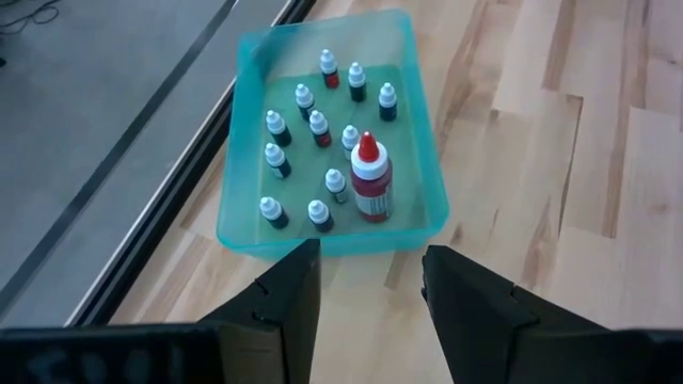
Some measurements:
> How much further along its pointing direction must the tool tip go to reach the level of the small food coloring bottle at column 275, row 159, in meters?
0.238 m
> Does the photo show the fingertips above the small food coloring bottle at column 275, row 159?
no
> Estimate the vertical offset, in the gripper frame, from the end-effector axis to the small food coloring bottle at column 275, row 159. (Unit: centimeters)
2.8 cm down
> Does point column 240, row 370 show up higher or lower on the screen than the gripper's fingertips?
lower
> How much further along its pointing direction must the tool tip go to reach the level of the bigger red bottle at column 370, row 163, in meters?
0.150 m
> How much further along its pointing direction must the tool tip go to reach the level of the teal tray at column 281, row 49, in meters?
0.343 m
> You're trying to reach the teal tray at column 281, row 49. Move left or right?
left
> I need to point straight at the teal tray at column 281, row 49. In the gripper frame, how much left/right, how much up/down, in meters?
0.086 m left, then 0.078 m up
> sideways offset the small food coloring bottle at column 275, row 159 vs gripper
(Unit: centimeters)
7.9 cm left
